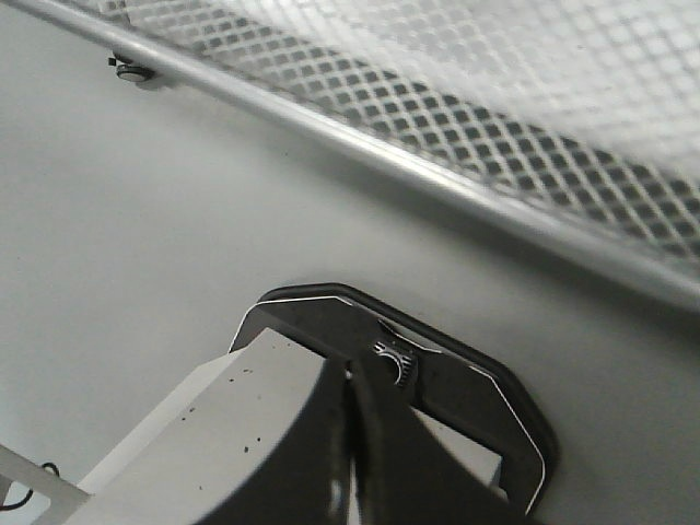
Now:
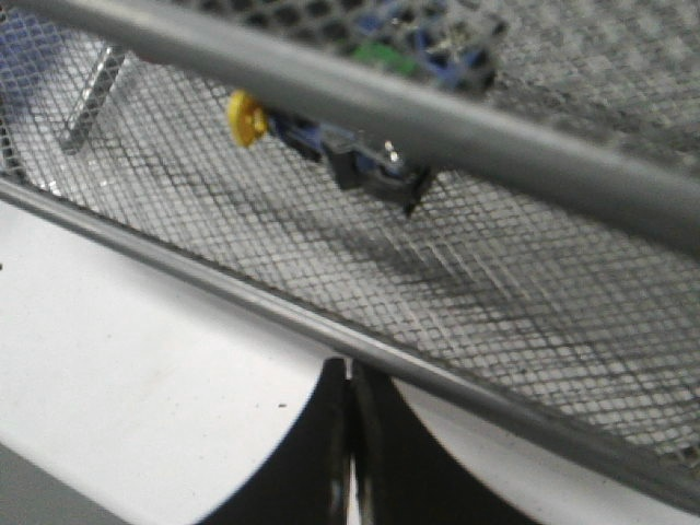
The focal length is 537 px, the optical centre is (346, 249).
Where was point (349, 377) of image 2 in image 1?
on the gripper
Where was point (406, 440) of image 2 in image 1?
on the gripper
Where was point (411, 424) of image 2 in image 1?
on the gripper
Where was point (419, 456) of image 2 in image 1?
on the gripper
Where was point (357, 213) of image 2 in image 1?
out of view
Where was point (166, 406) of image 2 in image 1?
out of view
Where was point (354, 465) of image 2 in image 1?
on the gripper
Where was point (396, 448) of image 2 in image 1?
on the gripper
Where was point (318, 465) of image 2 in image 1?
on the gripper
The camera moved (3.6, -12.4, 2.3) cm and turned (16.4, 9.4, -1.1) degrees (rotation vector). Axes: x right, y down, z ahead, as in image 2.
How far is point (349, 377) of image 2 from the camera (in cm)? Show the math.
Same point in image 1: it moves with the camera, so can't triangulate
Depth by eye ≈ 10.1 cm
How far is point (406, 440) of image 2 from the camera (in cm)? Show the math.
Same point in image 1: it moves with the camera, so can't triangulate
Depth by eye ≈ 7.9 cm
